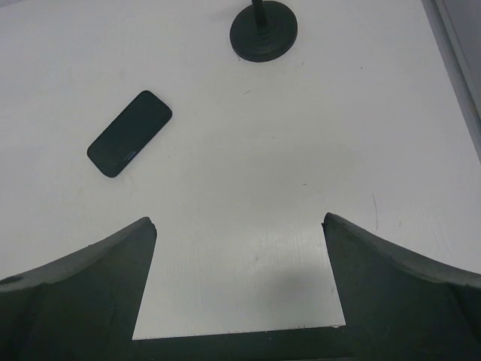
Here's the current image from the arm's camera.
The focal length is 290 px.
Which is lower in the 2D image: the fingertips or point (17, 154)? the fingertips
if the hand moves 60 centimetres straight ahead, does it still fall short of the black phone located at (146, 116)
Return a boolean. false
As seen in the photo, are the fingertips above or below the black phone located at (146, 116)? below
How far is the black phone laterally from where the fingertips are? left by 15.4 centimetres
